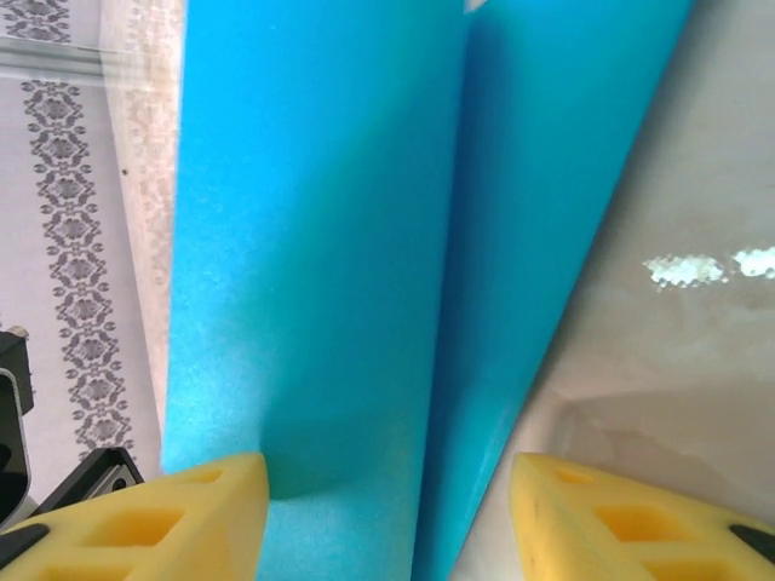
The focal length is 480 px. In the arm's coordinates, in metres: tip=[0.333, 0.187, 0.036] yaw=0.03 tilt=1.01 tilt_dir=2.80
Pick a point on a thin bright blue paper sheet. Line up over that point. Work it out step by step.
Thin bright blue paper sheet: pixel (319, 124)
Spot straight below the gripper: (401, 471)
Gap right in the picture ~ -0.002 m
Gap up in the picture ~ 0.065 m
Picture right, in the arm's axes = (cos(yaw), sin(yaw)) = (cos(0.03), sin(0.03)) = (1.000, 0.030)
Picture up, in the arm's axes = (-sin(yaw), cos(yaw)) = (-0.030, 1.000)
Move = gap right * picture right + gap up * picture up = -0.002 * (1.000, 0.030) + 0.065 * (-0.030, 1.000) = (-0.004, 0.065) m
Target = tip + move = (0.333, 0.187) + (-0.004, 0.065) = (0.329, 0.252) m
Length of the move = sqrt((-0.004)**2 + 0.065**2) = 0.065 m
Already lined up (within 0.02 m)? 0.065 >= 0.02, so no
